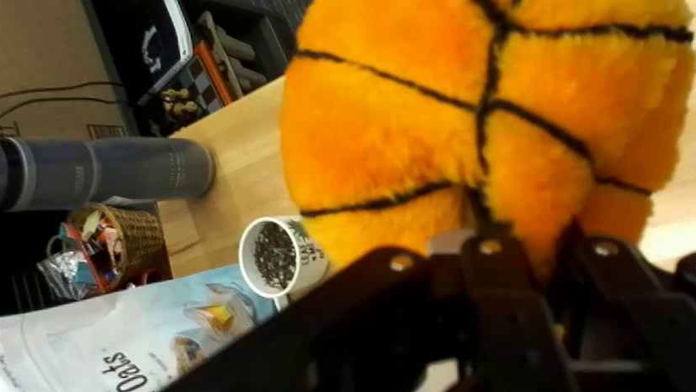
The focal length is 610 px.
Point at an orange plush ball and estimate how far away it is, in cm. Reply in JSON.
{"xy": [490, 75], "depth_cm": 13.5}
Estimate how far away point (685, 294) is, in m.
0.104
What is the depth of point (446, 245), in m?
0.139
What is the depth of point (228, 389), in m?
0.086
